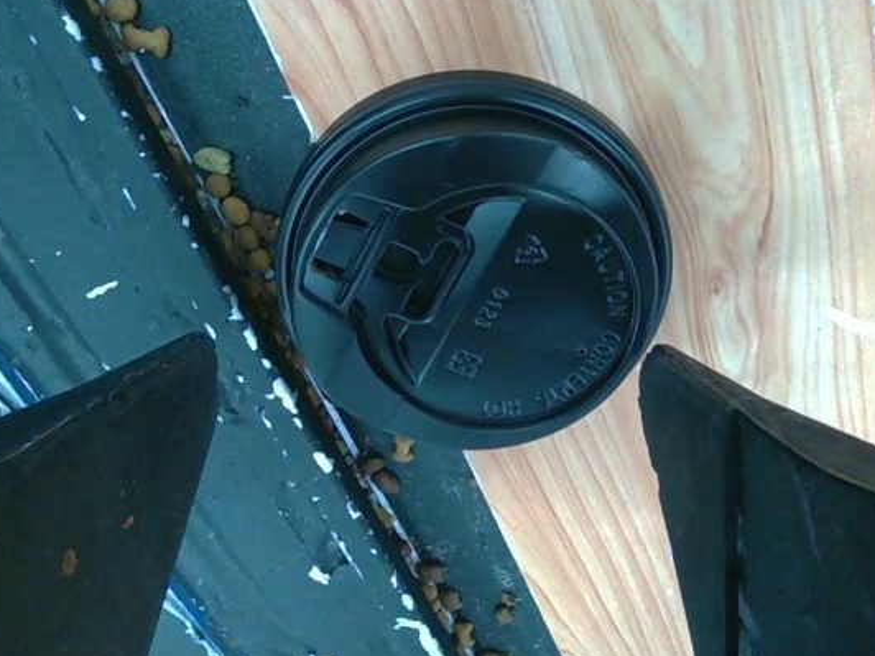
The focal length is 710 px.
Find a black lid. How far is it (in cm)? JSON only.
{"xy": [474, 232], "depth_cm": 12.6}
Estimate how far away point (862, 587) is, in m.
0.07
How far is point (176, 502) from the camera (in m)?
0.13
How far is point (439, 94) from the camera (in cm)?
12.5
